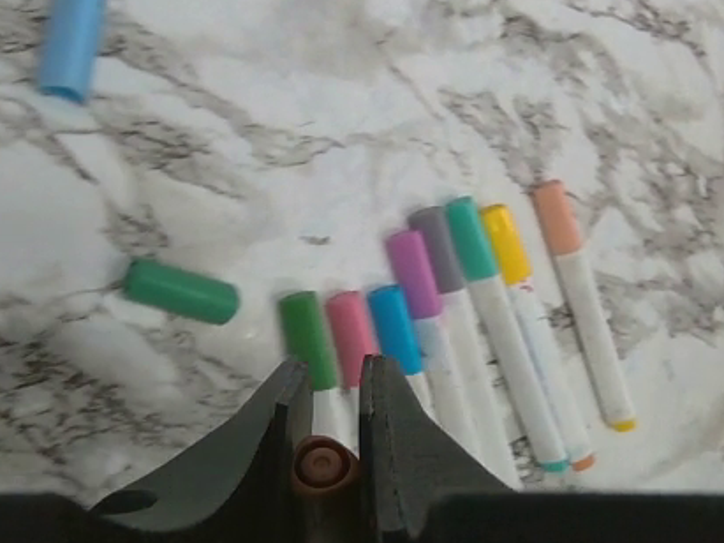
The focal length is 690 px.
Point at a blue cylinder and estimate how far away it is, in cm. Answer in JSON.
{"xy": [73, 34], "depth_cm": 17.1}
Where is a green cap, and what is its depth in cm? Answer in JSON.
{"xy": [182, 293], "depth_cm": 18.9}
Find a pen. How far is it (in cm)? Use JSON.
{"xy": [550, 198], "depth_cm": 28.5}
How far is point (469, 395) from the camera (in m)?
0.25
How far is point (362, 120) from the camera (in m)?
0.24
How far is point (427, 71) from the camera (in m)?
0.25
